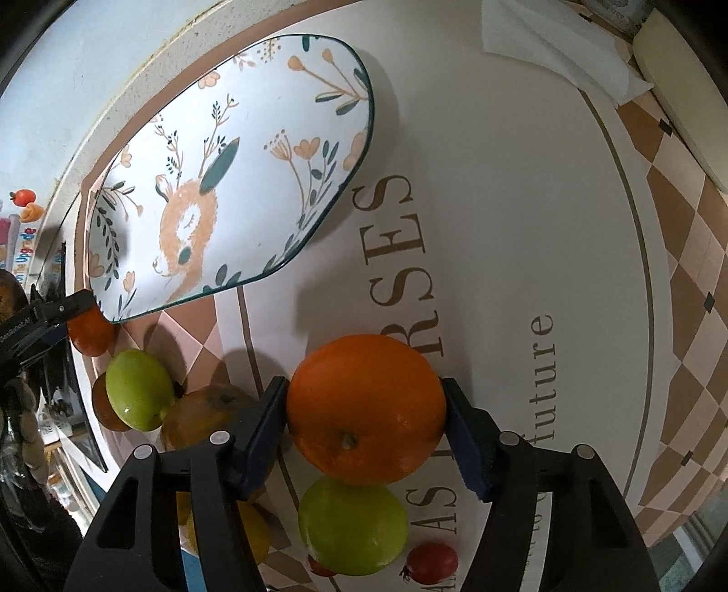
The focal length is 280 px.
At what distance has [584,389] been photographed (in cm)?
10.4

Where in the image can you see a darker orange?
(204, 419)

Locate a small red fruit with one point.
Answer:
[432,562]

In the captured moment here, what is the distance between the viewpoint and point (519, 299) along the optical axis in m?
0.11

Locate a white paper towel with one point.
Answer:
(560, 50)

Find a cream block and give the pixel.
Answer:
(682, 91)

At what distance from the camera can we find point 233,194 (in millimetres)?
139

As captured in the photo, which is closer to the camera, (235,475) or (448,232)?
(235,475)

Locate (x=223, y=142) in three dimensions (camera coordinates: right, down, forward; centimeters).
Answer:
(-8.8, -10.6, 14.0)

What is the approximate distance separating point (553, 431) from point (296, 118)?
214 millimetres

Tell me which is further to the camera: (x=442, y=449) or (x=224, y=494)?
(x=442, y=449)

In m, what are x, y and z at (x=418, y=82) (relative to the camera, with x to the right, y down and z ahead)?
(0.031, -0.124, 0.114)

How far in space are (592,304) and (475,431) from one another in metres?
0.09

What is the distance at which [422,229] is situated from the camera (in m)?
0.12

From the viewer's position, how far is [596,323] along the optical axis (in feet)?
0.33

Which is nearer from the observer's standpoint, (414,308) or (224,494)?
(224,494)

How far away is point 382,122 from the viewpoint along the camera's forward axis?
0.399 feet

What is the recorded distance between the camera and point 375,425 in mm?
82

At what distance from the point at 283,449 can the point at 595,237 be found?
208mm

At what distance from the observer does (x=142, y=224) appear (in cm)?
16.7

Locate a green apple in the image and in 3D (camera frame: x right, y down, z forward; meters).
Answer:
[350,528], at (-0.005, 0.093, 0.093)
